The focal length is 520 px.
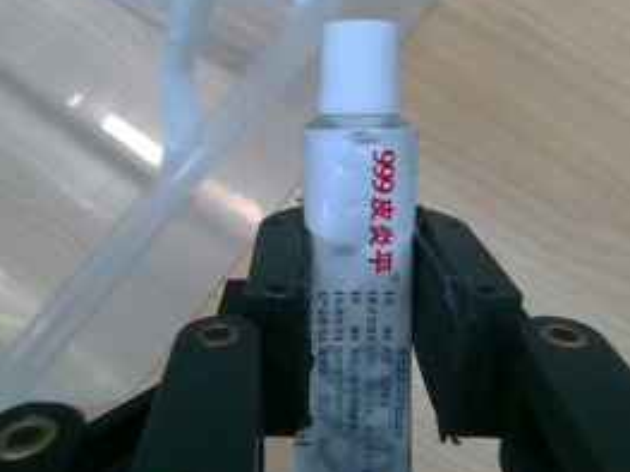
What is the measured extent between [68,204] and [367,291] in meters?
0.20

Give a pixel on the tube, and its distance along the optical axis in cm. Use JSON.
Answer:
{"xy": [358, 228], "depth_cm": 8.9}

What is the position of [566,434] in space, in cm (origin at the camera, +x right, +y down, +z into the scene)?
(2.7, 2.1, 5.7)

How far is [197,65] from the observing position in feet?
0.84

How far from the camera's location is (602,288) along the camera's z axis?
0.22 metres

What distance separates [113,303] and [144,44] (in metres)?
0.13

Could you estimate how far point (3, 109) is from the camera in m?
0.26

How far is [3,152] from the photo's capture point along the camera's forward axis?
248 mm

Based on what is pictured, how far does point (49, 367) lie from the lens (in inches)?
8.63

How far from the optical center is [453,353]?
0.256 feet

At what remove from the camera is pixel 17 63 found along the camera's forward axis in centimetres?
26.2

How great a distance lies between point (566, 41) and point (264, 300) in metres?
0.25

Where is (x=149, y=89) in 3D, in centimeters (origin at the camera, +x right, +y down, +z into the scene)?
(-8.2, -7.3, 25.5)

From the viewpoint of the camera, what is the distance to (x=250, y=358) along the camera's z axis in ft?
0.22

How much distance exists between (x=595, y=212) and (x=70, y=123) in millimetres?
249

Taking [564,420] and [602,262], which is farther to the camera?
[602,262]

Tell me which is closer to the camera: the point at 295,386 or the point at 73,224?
the point at 295,386

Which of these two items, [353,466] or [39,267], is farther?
[39,267]
